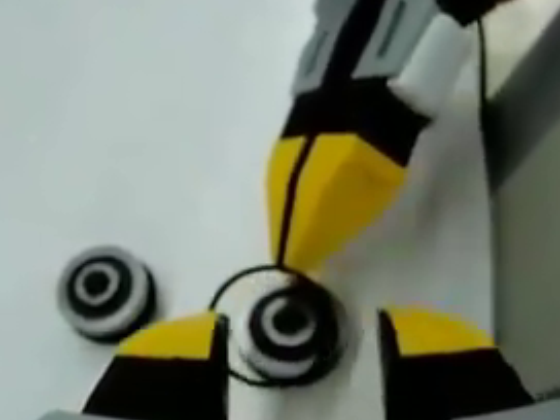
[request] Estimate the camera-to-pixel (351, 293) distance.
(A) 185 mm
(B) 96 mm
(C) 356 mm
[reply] (A)
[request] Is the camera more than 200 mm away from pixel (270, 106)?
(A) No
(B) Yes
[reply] (B)
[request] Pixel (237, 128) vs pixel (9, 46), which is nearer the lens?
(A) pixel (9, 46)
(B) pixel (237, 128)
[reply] (B)
